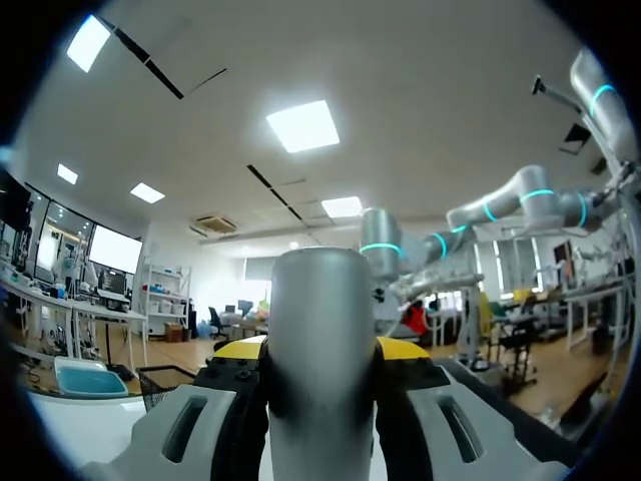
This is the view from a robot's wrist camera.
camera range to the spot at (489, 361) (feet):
4.6
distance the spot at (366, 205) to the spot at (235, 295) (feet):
14.9
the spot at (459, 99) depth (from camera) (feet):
4.4
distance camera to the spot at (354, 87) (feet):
4.7
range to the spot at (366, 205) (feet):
11.6
